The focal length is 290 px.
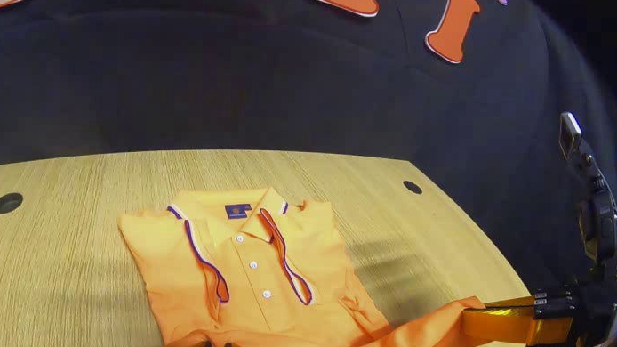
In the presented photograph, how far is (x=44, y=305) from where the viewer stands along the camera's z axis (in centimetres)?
16.5

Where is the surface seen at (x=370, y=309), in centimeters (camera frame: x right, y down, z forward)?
(8.5, 17.4, 30.3)

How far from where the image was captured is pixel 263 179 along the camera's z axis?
52.7cm

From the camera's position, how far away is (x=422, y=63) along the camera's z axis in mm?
592

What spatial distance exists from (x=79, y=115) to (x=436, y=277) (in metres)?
0.687

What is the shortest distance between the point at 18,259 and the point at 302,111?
0.573m

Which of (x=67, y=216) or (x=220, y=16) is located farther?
(x=220, y=16)

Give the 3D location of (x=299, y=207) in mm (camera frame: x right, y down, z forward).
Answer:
(-15, 65, 477)

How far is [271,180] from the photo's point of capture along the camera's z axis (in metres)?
0.535

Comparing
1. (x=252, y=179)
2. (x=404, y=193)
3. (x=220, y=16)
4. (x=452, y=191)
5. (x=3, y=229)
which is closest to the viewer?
(x=3, y=229)

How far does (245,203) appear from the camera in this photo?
433mm

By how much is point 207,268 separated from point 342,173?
0.431 meters

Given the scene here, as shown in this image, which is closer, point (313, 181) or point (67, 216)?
point (67, 216)

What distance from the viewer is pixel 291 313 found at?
10.67 inches

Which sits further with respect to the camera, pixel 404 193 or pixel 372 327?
pixel 404 193

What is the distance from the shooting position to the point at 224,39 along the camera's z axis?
16.32 inches

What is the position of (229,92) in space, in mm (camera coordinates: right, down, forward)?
(-129, -171, 485)

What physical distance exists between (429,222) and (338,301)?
372mm

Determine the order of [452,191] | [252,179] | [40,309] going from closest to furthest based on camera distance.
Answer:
1. [40,309]
2. [252,179]
3. [452,191]

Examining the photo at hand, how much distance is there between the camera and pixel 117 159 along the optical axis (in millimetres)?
455

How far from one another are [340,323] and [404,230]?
29.4cm

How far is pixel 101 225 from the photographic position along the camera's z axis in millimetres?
299

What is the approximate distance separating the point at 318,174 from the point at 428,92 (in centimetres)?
39.4
